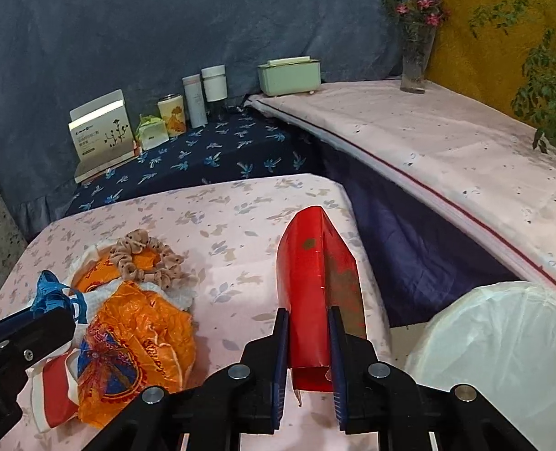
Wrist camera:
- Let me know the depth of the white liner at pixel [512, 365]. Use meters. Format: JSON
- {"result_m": 0.234}
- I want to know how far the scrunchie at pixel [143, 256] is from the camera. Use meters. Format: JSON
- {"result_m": 0.260}
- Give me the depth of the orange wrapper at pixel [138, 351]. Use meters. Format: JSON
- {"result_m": 0.170}
